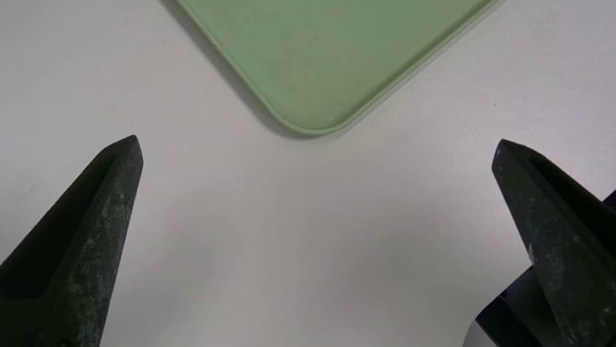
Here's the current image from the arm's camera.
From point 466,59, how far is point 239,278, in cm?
It's about 20.4 cm.
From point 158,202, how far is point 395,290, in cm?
It's about 15.7 cm.
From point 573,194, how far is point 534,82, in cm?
It's about 24.5 cm.
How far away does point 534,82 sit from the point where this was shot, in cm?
About 32.0 cm from the camera.
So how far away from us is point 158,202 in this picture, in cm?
Approximately 29.0 cm.
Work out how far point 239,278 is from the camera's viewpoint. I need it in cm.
It's 28.9 cm away.
